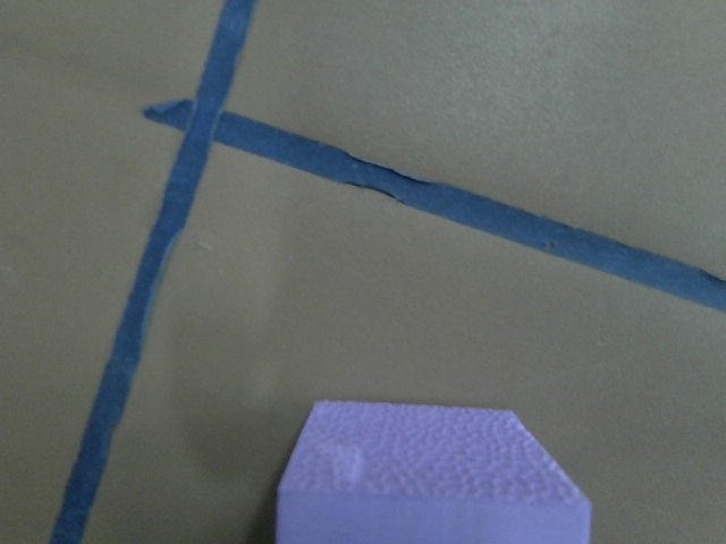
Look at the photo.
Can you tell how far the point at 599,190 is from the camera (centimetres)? approximately 16.2 cm
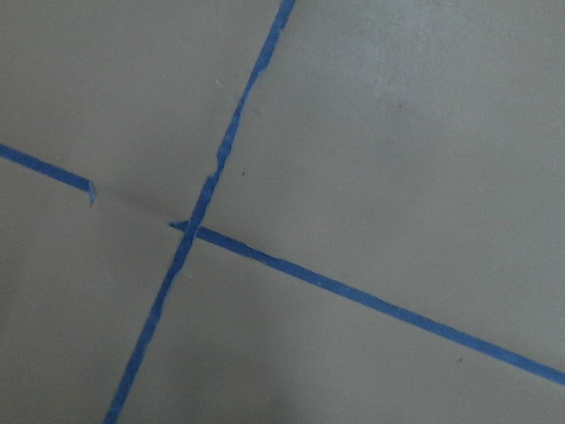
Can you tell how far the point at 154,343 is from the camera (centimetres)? approximately 33.2 cm
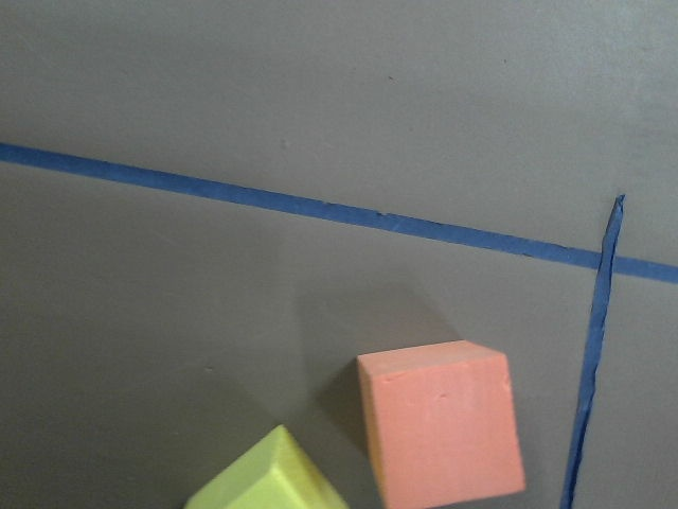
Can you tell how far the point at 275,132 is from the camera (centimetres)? approximately 27.4 cm
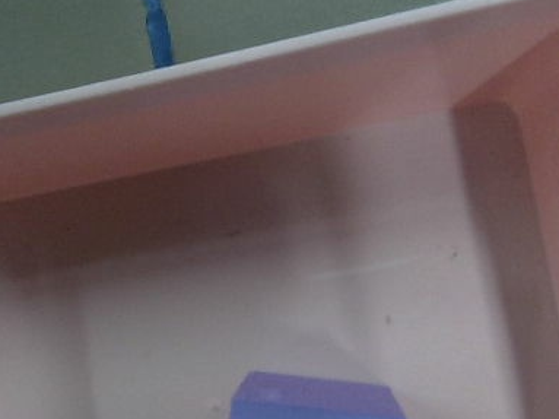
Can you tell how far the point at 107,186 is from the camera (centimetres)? approximately 31.3 cm
